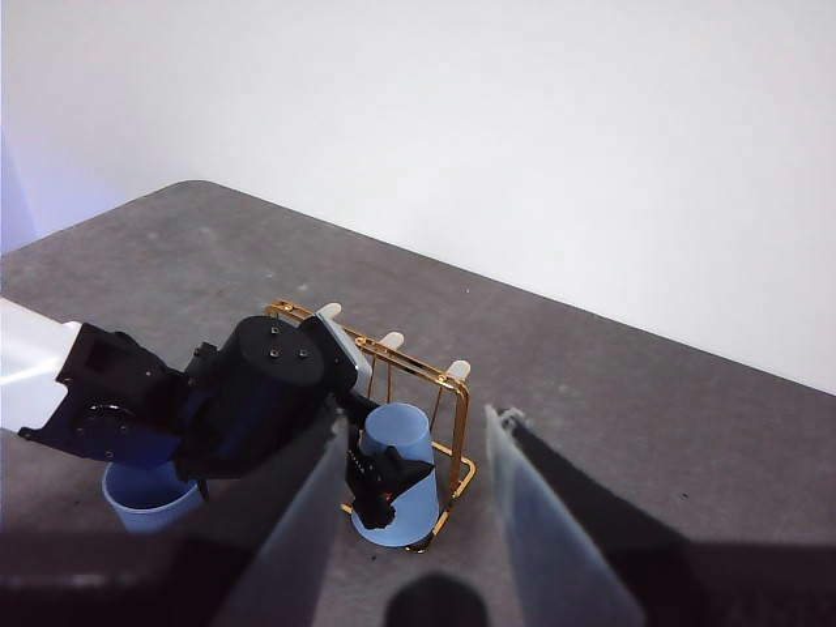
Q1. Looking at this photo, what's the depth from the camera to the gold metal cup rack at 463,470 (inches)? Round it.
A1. Close to 26 inches.

